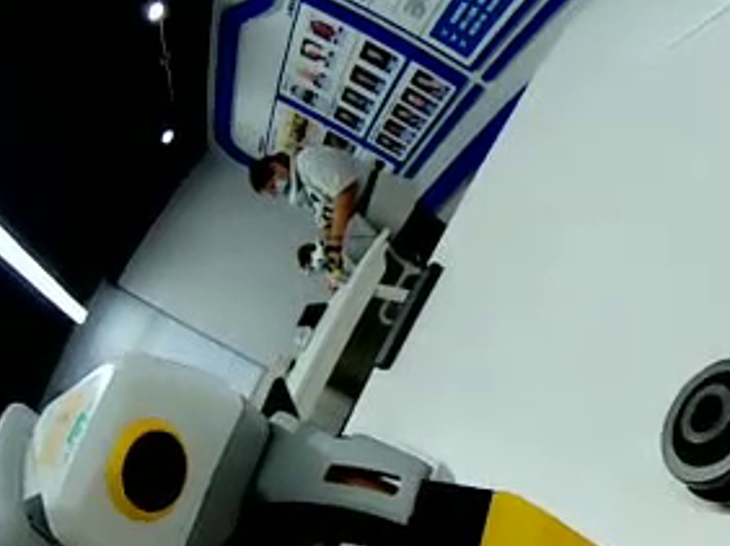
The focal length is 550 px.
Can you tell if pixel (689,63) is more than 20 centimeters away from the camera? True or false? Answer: true
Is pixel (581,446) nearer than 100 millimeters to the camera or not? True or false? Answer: false
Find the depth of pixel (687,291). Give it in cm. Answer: about 20.4 centimeters
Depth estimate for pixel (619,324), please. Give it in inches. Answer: about 9.5 inches
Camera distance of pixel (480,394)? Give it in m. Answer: about 0.354 meters
